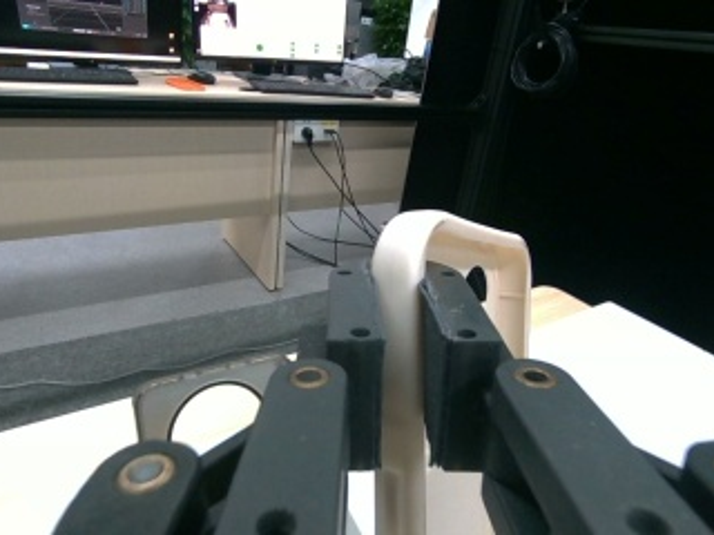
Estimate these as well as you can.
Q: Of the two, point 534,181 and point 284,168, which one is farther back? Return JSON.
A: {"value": "point 284,168"}
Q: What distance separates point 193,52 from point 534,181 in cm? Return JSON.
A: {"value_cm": 126}
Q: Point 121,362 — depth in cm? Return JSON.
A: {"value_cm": 145}
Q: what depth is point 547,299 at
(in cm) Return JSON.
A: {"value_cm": 71}
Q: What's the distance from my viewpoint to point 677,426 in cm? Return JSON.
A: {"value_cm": 47}
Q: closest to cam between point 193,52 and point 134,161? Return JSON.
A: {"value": "point 134,161"}
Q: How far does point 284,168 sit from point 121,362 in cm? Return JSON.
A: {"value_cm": 81}
